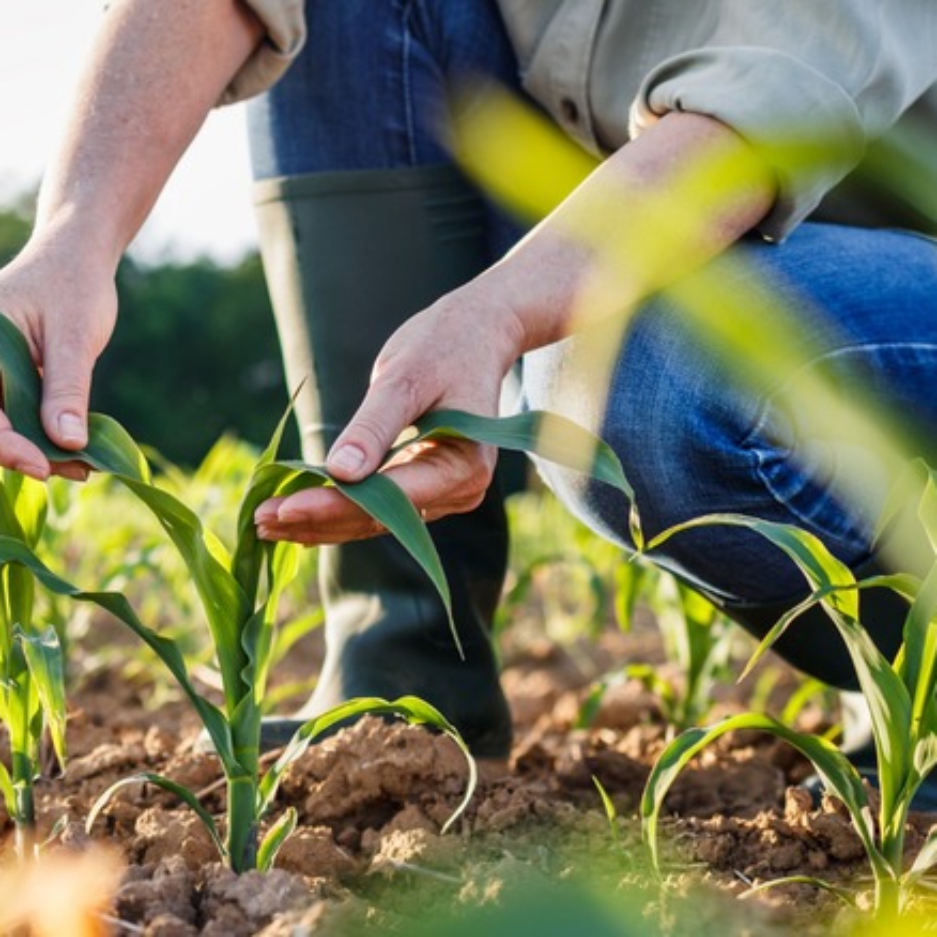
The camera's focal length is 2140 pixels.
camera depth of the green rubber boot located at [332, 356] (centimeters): 143.9
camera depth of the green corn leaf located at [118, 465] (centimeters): 103.9
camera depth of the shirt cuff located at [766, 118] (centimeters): 112.9
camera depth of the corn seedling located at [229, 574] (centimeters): 104.2
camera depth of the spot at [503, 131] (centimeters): 145.6
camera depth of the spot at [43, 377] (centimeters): 106.2
